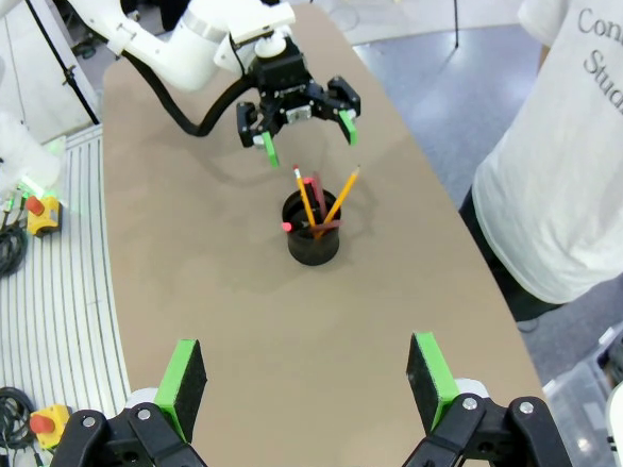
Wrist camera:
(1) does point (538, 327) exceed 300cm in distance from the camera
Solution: no
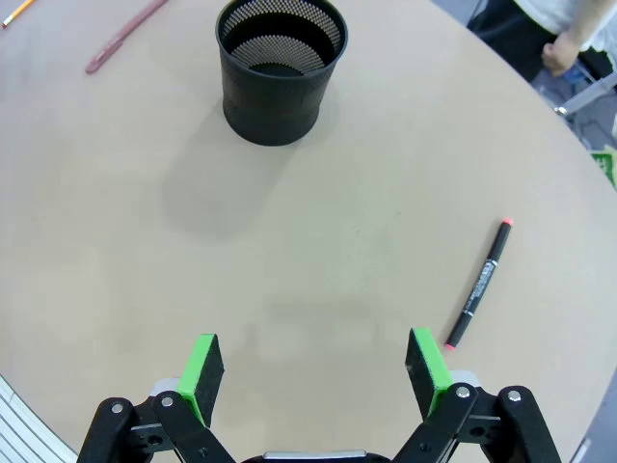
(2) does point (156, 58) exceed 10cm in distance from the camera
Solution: yes
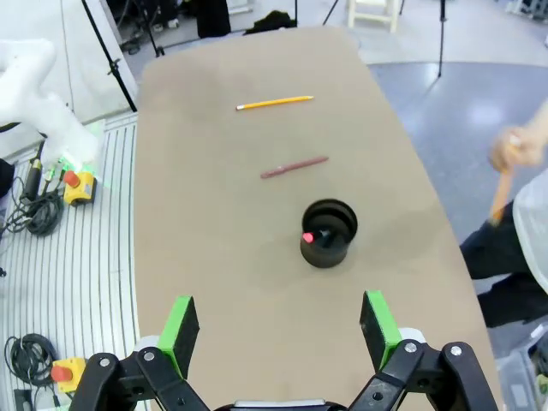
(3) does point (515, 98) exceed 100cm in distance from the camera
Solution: yes
